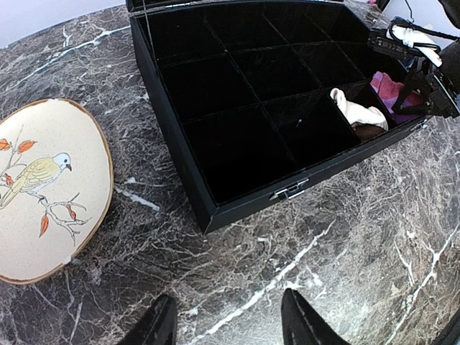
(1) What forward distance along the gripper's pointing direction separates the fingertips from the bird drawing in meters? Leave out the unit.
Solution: 0.132
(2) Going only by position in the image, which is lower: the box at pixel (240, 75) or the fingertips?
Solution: the fingertips
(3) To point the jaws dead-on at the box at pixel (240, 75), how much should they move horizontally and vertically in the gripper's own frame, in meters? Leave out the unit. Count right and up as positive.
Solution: (0.014, 0.079)
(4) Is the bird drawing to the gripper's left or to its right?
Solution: left
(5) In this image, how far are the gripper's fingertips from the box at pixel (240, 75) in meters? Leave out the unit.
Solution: 0.210
